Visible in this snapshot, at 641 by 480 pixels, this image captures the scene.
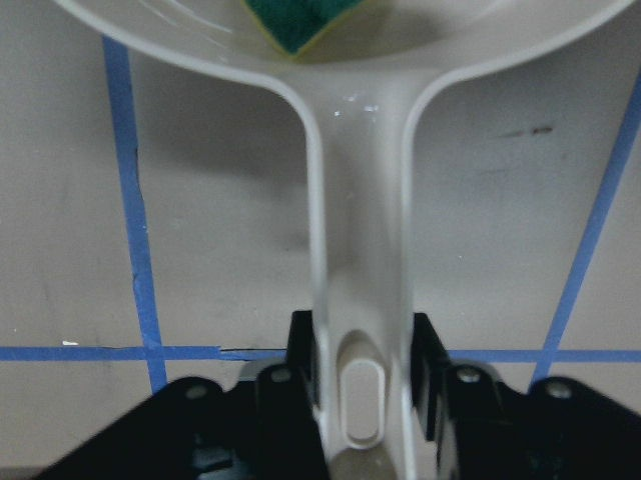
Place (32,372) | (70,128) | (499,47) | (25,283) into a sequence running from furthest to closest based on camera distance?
(32,372), (25,283), (70,128), (499,47)

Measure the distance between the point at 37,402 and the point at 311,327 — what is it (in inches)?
8.29

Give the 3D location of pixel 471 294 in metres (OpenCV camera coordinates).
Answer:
(0.080, 0.030, 0.253)

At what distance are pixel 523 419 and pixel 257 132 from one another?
16.0 cm

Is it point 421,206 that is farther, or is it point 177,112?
point 421,206

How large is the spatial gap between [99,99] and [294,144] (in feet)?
0.287

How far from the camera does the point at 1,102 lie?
20.0cm

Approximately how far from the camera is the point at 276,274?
24.1cm

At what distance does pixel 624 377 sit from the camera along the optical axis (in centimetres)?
28.2

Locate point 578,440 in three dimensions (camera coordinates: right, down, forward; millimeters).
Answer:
(51, 40, 92)

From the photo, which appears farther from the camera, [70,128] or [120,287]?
[120,287]

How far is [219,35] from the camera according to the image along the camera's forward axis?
0.560 feet

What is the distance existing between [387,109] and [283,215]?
0.091m

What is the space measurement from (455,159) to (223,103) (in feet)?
0.366

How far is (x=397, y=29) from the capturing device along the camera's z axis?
0.175 metres

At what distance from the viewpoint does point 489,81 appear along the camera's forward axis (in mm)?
212

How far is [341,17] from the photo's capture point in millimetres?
167

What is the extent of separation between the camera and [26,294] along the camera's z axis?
0.236 m

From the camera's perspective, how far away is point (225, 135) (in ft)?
0.695

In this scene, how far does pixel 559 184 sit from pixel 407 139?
124mm

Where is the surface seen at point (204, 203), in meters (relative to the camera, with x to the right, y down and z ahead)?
(-0.058, -0.017, 0.224)

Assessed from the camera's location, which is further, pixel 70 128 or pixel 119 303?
pixel 119 303

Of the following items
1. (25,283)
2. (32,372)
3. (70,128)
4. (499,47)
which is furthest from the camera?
(32,372)
